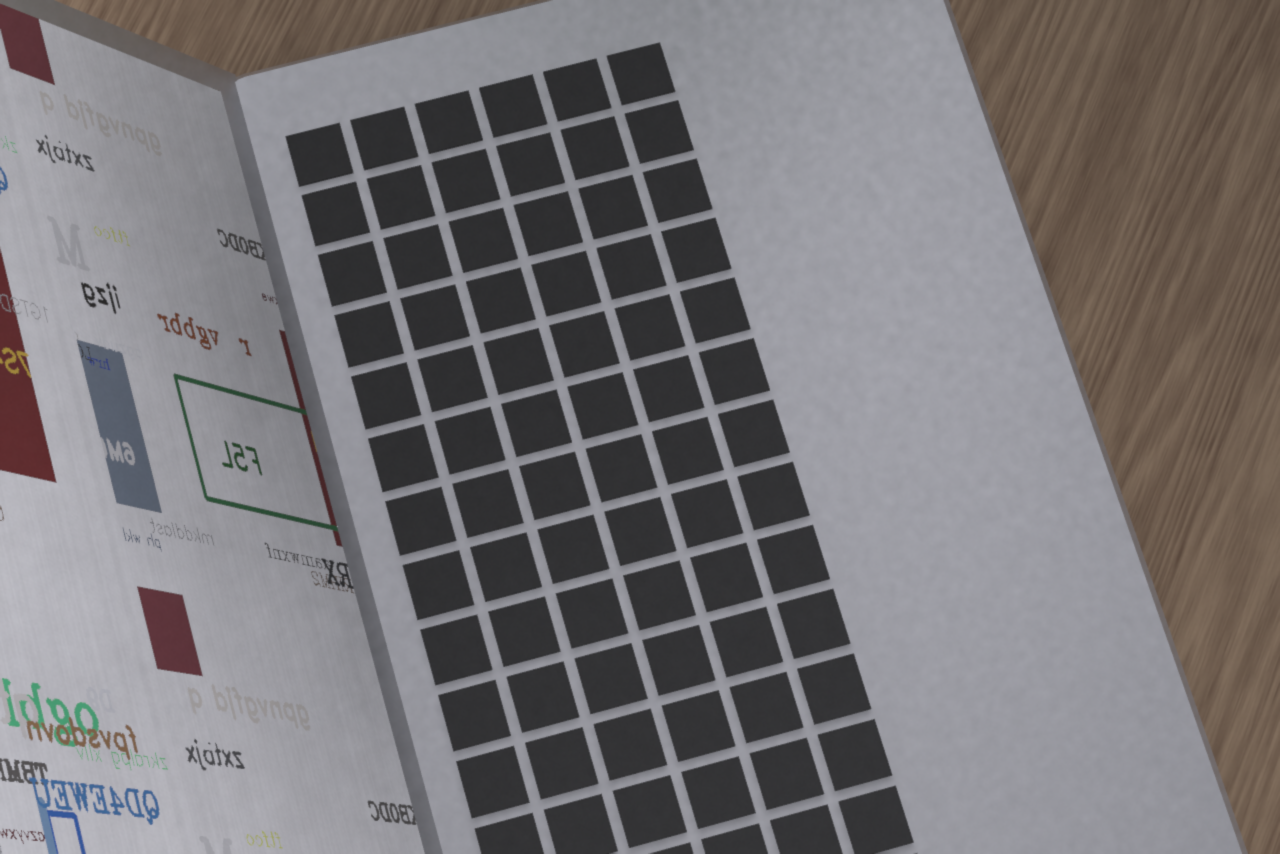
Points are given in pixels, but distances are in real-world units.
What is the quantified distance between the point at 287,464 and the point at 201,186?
0.273 ft

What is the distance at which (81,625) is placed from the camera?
0.810 metres

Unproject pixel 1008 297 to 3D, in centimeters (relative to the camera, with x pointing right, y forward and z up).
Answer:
(10.3, 96.5, 3.6)

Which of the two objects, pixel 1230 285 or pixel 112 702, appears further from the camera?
pixel 1230 285

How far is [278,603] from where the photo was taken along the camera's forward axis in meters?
0.889

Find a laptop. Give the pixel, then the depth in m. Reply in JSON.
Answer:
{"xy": [558, 454], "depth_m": 0.947}

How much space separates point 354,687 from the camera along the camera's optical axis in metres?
0.904

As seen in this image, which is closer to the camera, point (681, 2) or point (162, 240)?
point (162, 240)

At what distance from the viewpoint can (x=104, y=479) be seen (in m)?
0.844

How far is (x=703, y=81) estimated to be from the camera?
0.987 m

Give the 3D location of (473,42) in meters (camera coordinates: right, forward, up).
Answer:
(-0.048, 0.990, 0.111)

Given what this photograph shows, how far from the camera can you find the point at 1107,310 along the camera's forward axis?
0.977 metres

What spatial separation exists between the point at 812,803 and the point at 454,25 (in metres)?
0.250

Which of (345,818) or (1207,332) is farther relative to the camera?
(1207,332)

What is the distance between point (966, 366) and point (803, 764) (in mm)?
124

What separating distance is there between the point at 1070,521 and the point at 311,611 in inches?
8.25

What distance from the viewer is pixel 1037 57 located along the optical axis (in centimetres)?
100.4

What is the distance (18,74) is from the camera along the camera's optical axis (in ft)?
2.909
